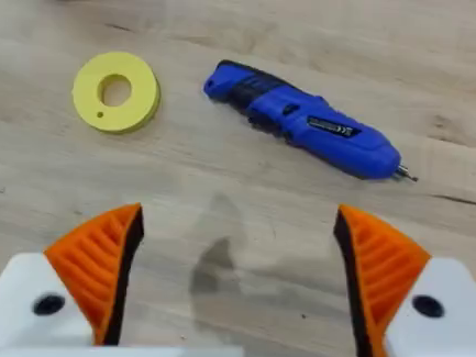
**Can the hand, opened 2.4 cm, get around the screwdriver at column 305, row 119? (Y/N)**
N

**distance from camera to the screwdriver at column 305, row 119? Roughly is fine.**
39 cm

